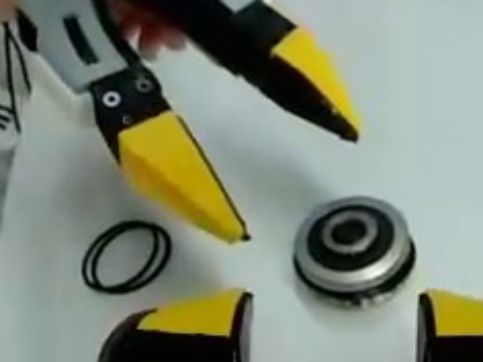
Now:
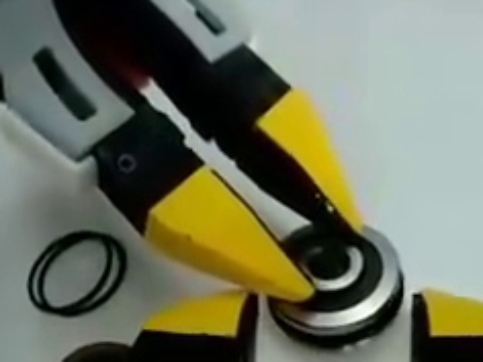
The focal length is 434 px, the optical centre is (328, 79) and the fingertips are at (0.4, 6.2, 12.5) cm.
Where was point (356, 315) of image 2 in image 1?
[369, 274]
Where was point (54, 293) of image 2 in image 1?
[106, 274]
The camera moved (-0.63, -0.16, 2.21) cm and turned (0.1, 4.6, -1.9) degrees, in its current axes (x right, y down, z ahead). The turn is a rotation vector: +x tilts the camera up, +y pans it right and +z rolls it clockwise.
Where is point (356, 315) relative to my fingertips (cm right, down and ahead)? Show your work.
Same point in image 1: (369, 274)
Lens distortion: too large to triangulate
Estimated depth ≈ 11.0 cm
Right of the camera ≈ 0.8 cm
Down from the camera ≈ 6.7 cm
Offset = (right, down, depth) - fingertips = (0.8, 6.7, 11.0) - (0.4, 6.2, 12.5) = (0.4, 0.5, -1.5) cm
Between the fingers? yes
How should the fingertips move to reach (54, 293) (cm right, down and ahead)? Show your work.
Same point in image 1: (106, 274)
Lens distortion: too large to triangulate
Estimated depth ≈ 13.4 cm
Right of the camera ≈ -11.1 cm
Down from the camera ≈ 8.7 cm
Offset = (right, down, depth) - fingertips = (-11.1, 8.7, 13.4) - (0.4, 6.2, 12.5) = (-11.5, 2.5, 0.9) cm
Between the fingers? no
